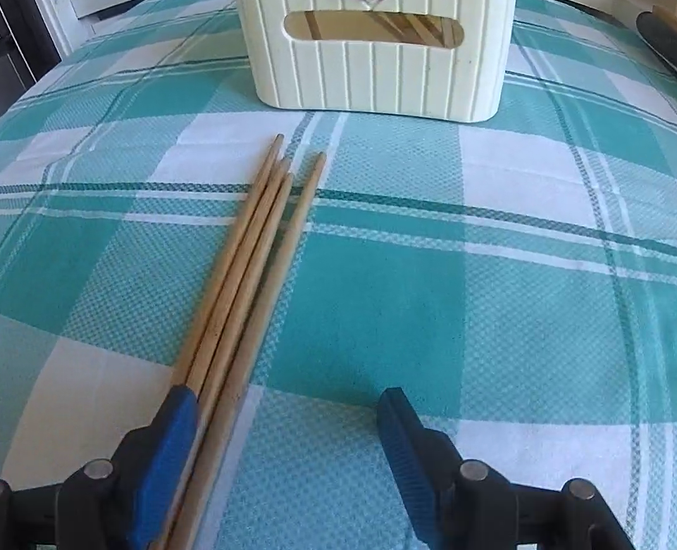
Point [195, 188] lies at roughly 19 cm from the camera.
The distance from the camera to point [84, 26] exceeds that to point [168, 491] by 48 cm.
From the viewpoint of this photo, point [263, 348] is 14 cm away.
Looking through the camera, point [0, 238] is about 18 cm away.
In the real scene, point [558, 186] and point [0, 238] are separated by 34 cm, point to point.
